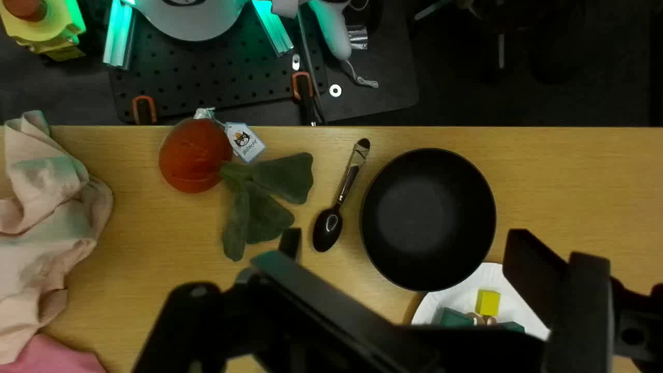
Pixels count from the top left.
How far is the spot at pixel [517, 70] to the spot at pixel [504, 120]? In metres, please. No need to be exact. 0.13 m
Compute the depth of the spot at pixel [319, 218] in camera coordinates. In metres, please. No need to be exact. 0.47 m
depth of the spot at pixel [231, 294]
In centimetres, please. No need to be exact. 11 cm
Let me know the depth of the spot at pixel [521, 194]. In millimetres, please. 536 mm
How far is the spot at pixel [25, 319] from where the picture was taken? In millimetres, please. 402 mm
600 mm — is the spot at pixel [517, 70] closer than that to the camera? nope
